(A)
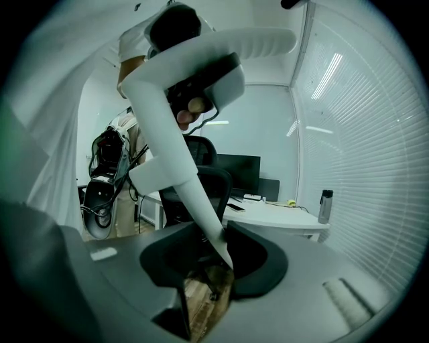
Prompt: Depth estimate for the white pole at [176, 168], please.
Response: Somewhere near 2.3 in.

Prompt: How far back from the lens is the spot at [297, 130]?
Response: Approximately 39.1 in.

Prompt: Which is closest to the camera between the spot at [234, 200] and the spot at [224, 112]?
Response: The spot at [234, 200].

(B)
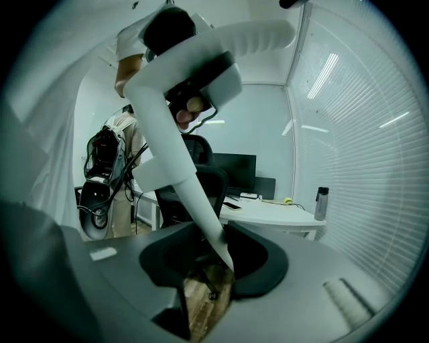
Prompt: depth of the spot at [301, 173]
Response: I'd estimate 33.2 in.

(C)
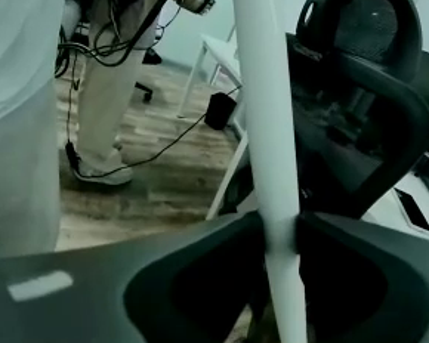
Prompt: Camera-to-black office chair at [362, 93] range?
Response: Close to 11.7 in.

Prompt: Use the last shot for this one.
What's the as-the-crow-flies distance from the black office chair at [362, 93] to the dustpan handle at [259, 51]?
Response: 12.6 in or so.

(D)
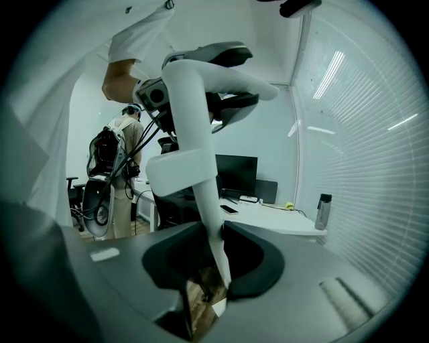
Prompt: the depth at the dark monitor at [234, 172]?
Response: I'd estimate 39.2 in.

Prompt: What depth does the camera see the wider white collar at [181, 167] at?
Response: About 2.9 in from the camera.

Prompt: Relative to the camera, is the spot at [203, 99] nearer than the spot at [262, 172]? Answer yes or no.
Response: yes

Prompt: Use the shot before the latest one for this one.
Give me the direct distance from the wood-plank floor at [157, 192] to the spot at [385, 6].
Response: About 50.1 in.

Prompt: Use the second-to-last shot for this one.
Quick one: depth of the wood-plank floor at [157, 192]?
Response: Somewhere near 50.8 in.

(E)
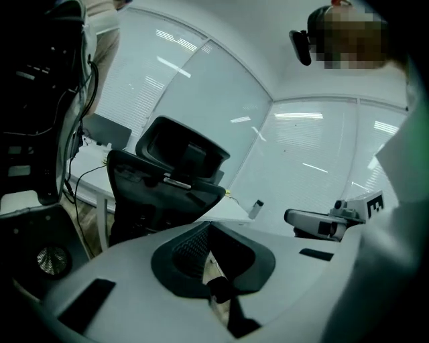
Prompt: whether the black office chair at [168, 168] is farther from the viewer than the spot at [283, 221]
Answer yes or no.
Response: no

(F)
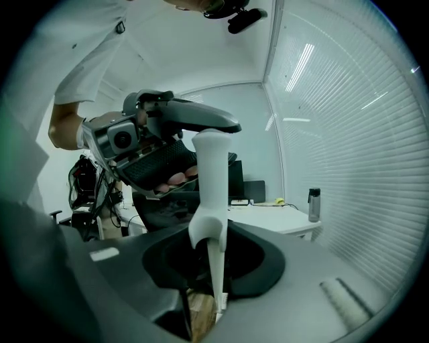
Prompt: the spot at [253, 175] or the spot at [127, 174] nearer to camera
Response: The spot at [127, 174].

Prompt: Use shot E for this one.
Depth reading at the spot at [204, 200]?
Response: 17.1 in or so.

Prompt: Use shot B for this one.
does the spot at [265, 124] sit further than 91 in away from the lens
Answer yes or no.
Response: no

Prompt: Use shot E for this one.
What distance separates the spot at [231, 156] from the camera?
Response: 51.2 in, roughly.

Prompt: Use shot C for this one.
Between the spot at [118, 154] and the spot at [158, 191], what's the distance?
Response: Roughly 11.4 in.

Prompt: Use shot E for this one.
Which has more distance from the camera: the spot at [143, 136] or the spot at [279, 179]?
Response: The spot at [279, 179] is the farther one.

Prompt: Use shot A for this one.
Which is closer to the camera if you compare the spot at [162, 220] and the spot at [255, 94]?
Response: The spot at [162, 220] is the nearer one.

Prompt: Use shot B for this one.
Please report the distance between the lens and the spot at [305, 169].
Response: I'd estimate 30.5 in.

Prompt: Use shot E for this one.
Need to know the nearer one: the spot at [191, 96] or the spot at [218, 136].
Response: Should be the spot at [191, 96].

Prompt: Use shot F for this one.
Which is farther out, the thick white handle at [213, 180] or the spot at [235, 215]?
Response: The spot at [235, 215] lies farther out.

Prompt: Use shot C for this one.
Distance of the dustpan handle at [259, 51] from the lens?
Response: 3.1 in, roughly.

